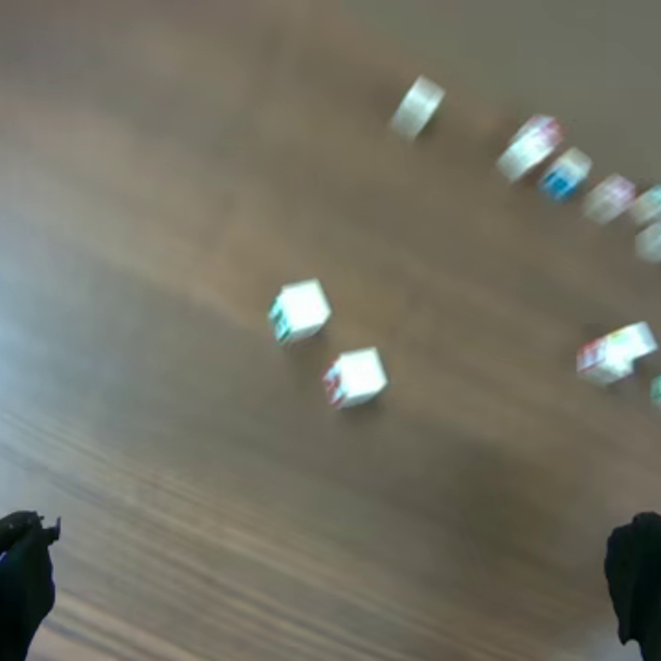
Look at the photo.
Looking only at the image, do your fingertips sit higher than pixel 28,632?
yes
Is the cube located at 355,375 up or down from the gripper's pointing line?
down
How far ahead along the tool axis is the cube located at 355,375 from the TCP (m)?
0.294 m
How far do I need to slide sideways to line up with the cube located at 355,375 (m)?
0.008 m right
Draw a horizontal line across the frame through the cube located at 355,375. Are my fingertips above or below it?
below
